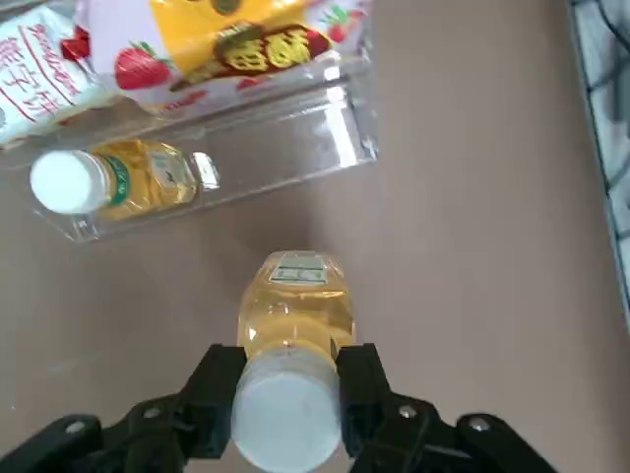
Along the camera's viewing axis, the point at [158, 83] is 22.7 centimeters out.
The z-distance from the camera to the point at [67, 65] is 21.5 centimeters.
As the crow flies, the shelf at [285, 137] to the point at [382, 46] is 13.1 centimeters.
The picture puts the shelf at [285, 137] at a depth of 38.9 centimeters.
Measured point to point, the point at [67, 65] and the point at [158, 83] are 4.9 centimeters apart.
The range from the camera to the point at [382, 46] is 37.6 centimeters.
